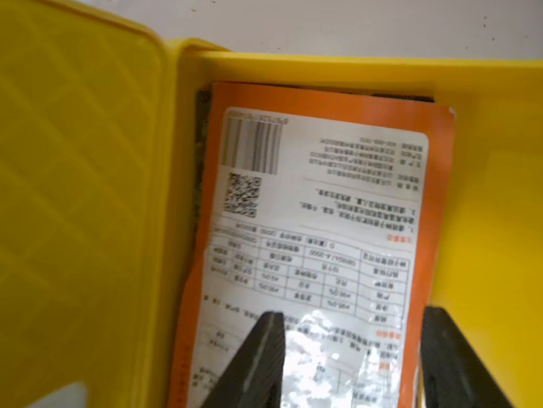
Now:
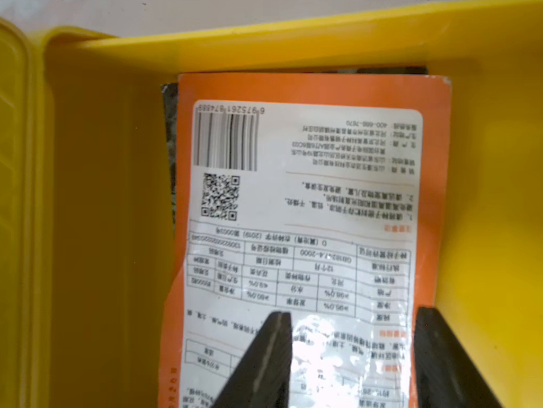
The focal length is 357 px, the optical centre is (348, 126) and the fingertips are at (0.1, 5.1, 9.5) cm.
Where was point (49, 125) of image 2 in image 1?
[170, 130]
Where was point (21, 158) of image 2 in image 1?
[153, 160]
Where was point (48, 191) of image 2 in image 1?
[165, 192]
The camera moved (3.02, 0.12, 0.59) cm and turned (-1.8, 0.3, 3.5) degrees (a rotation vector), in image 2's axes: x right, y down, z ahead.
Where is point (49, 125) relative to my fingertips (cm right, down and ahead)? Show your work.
Same point in image 1: (170, 130)
Lens distortion: small
Without the rotation = (170, 130) rotated by (1.8, -0.3, -3.5) degrees = (168, 130)
Shift in x = 168 - 49 = 119 px
Pixels from centre = 168 - 348 = -180 px
Depth = (focal length * move right - pixels from centre * move ahead) / shift = (357 * 3.02 - (-180) * 0.59) / 119 = (1078.14 - (-106.2)) / 119 = 1184.34 / 119 = 10.0 cm
Right of the camera = (x - centre x) * depth / focal length = (49 - 348) * 10.0 / 357 = -8.4 cm
Down from the camera = (y - centre y) * depth / focal length = (125 - 126) * 10.0 / 357 = 0.0 cm
From the fingertips = (right, down, depth) - fingertips = (-8.4, 0.0, 10.0) - (0.1, 5.1, 9.5) = (-8.5, -5.1, 0.5) cm
Is that point where the fingertips would close? no
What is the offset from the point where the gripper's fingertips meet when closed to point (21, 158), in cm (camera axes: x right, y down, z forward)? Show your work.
Same point in image 1: (153, 160)
Lens distortion: small
Without the rotation = (153, 160) rotated by (1.8, -0.3, -3.5) degrees = (153, 161)
Shift in x = 153 - 21 = 132 px
Pixels from centre = 153 - 348 = -195 px
Depth = (focal length * move right - pixels from centre * move ahead) / shift = (357 * 3.02 - (-195) * 0.59) / 132 = (1078.14 - (-115.05)) / 132 = 1193.19 / 132 = 9.0 cm
Right of the camera = (x - centre x) * depth / focal length = (21 - 348) * 9.0 / 357 = -8.2 cm
Down from the camera = (y - centre y) * depth / focal length = (158 - 126) * 9.0 / 357 = 0.8 cm
From the fingertips = (right, down, depth) - fingertips = (-8.2, 0.8, 9.0) - (0.1, 5.1, 9.5) = (-8.3, -4.3, -0.5) cm
Is that point where the fingertips would close? no
